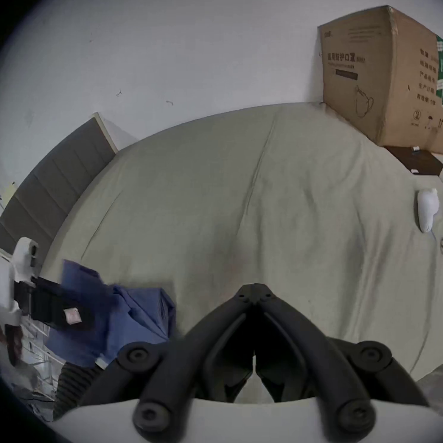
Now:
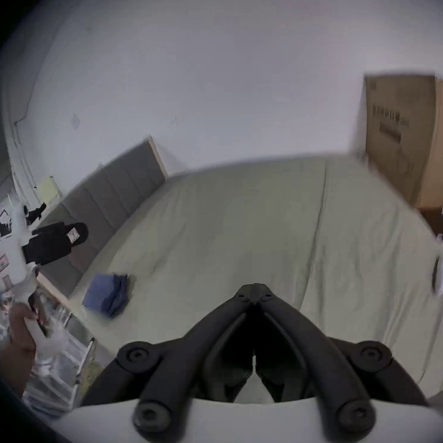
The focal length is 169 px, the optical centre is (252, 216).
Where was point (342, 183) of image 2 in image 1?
[292, 123]
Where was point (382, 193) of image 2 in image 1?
[340, 130]
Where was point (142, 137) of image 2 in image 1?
[90, 115]
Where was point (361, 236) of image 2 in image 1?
[314, 168]
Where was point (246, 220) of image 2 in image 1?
[181, 169]
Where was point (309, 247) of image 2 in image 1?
[247, 183]
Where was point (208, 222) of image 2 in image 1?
[144, 180]
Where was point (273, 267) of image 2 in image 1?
[201, 210]
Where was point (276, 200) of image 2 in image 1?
[216, 146]
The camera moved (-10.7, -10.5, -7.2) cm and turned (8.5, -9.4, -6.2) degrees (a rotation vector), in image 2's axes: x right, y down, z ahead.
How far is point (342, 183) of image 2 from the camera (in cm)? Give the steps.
Match in image 1: (292, 123)
Lens distortion: too large to triangulate
Depth ≈ 68.0 cm
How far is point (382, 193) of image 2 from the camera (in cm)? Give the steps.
Match in image 1: (340, 130)
Lens distortion: too large to triangulate
Depth ≈ 57.2 cm
